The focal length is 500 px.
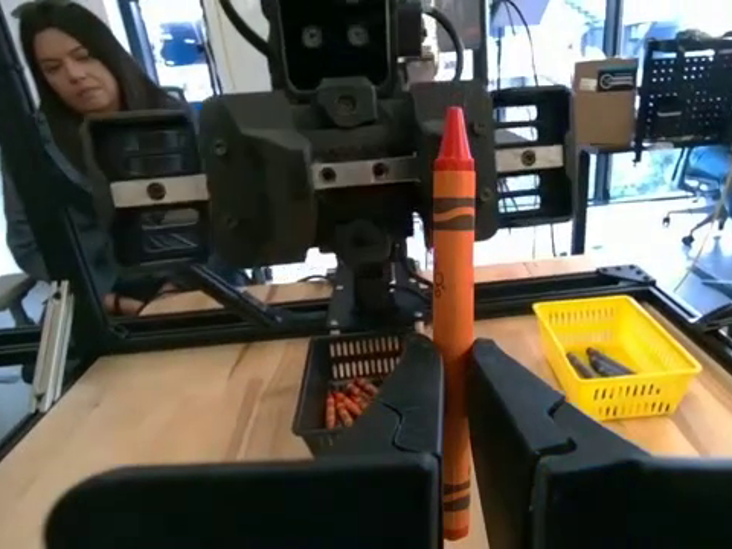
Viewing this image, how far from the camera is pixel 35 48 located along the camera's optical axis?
3.659ft

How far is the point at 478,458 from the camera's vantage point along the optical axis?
0.085m

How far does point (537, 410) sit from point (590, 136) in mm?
2404

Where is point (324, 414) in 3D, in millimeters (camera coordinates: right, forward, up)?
(-39, 485, -135)

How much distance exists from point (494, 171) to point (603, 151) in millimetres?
2293

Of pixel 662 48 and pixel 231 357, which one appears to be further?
pixel 662 48

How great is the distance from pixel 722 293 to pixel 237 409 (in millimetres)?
2636

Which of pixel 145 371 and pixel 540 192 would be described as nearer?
pixel 540 192

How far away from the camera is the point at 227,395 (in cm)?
55.2

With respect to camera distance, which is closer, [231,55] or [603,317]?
[603,317]

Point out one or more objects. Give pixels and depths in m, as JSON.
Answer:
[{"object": "orange crayon", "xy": [450, 229], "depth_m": 0.095}]

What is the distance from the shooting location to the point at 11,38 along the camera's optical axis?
21.42 inches

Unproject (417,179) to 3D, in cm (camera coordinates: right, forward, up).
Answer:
(2.0, 18.8, 3.6)

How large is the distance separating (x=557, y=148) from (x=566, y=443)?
16.3cm

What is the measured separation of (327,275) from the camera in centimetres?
81.5

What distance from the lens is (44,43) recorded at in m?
1.108

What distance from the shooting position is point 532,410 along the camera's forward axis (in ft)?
0.228

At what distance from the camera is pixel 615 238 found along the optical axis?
10.332 feet
